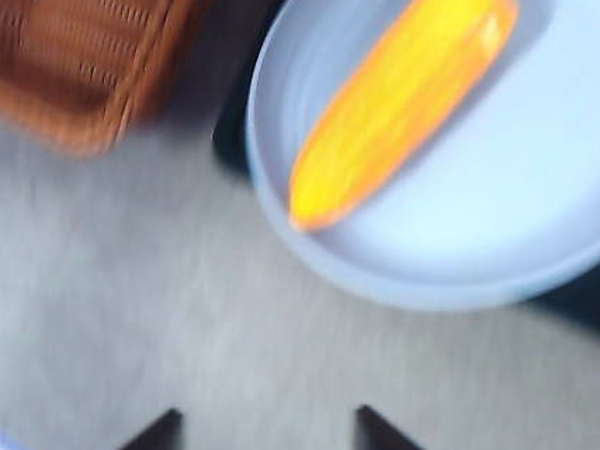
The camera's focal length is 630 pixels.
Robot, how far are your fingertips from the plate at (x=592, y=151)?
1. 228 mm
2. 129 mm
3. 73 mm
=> 1
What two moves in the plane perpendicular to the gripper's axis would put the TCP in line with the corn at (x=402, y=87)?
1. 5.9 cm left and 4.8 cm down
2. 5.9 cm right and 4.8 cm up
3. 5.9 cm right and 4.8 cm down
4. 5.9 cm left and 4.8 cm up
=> 2
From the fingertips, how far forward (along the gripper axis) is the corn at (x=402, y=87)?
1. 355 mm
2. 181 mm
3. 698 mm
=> 2
